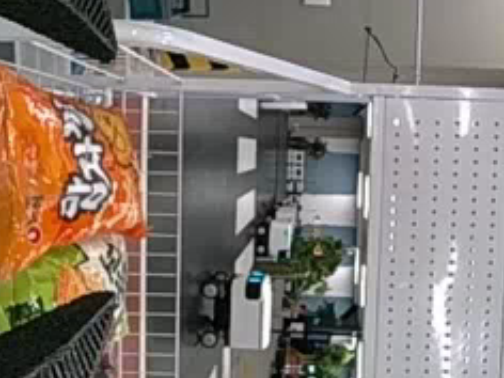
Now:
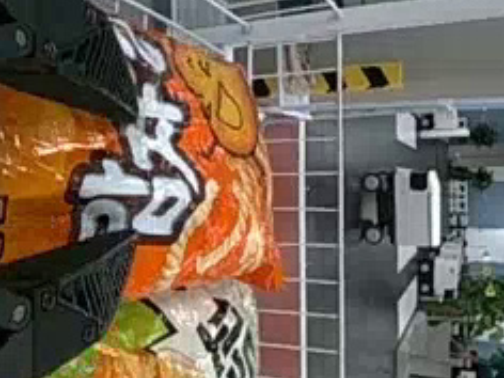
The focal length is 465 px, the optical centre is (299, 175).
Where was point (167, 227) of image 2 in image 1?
[94, 205]
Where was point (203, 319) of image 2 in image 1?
[102, 253]
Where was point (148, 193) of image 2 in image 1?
[90, 191]
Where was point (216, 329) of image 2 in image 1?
[109, 259]
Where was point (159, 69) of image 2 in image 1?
[90, 128]
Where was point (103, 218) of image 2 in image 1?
[68, 202]
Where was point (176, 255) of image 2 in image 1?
[97, 219]
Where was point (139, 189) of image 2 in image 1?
[87, 189]
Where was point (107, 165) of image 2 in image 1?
[75, 179]
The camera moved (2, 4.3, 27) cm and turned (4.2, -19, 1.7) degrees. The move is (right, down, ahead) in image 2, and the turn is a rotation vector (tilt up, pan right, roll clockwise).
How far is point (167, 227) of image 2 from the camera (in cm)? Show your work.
Same point in image 1: (94, 205)
Lens distortion: small
Corrected for the turn = (94, 205) rotated by (-4.2, 19, -1.7) degrees = (261, 239)
Disparity in x = 261 - 167 = 94 px
Pixels from centre = 261 - 299 = -38 px
Depth = (focal length * move right - pixels from centre * move ahead) / disparity = (465 * 2 - (-38) * 27) / 94 = (930 - (-1026)) / 94 = 1956 / 94 = 20.8 cm
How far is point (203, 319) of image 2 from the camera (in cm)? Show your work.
Same point in image 1: (102, 253)
Lens distortion: small
Corrected for the turn = (102, 253) rotated by (-4.2, 19, -1.7) degrees = (268, 285)
Disparity in x = 268 - 203 = 65 px
Pixels from centre = 268 - 299 = -31 px
Depth = (focal length * move right - pixels from centre * move ahead) / disparity = (465 * 2 - (-31) * 27) / 65 = (930 - (-837)) / 65 = 1767 / 65 = 27.2 cm
